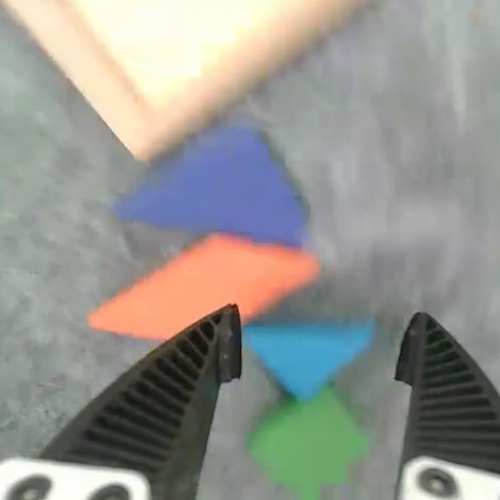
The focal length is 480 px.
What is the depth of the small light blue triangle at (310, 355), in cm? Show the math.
Physical size ≈ 2.7 cm
Opposite edges: (309, 323), (312, 396)
Apparent size = √((312 − 309)² + (396 − 323)²) = 73 px
Depth = focal length × physical size / apparent size = 480 × 2.7 / 73 = 17.8 cm
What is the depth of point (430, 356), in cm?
10.8
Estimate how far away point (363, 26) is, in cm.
15.5
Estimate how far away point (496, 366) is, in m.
0.20
